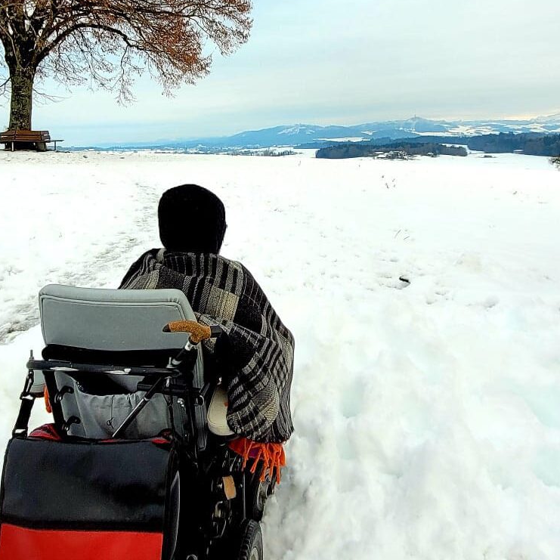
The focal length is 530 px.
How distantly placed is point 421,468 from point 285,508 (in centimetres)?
88

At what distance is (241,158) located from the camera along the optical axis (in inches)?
1020

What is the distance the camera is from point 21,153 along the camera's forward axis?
18466 mm

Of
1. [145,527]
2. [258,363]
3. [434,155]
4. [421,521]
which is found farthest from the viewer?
[434,155]

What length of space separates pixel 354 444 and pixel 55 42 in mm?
21081

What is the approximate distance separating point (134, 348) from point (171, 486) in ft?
1.97

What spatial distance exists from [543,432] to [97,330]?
2996 millimetres

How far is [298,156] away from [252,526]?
1055 inches

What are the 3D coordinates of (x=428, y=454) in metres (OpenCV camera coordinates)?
(0.97, 1.12, 3.44)

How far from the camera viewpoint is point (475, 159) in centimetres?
5622

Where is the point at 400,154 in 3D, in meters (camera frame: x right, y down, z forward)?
(9.75, -10.11, 41.66)

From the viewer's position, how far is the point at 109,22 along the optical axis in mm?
19223

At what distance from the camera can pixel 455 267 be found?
23.4ft

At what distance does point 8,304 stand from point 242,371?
484 cm

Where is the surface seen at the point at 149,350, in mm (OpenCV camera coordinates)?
(-562, 299, 2366)

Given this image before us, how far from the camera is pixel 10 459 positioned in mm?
2160

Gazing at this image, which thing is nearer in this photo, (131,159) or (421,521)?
(421,521)

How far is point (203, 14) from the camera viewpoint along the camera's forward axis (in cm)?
1913

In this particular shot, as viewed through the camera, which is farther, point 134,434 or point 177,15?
point 177,15

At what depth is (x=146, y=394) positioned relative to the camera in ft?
7.87

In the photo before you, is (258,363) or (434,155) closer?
(258,363)

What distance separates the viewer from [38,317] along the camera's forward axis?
20.6ft

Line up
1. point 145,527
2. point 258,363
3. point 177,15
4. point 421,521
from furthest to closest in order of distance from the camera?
point 177,15, point 421,521, point 258,363, point 145,527
